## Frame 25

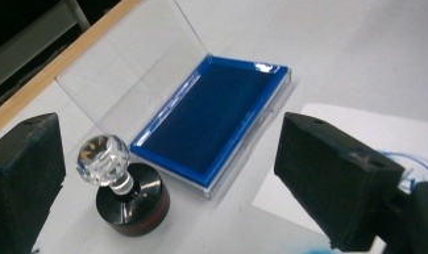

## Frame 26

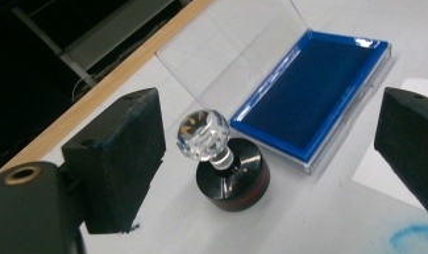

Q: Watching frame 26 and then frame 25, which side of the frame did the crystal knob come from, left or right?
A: right
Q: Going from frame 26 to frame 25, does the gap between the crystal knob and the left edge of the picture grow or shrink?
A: shrink
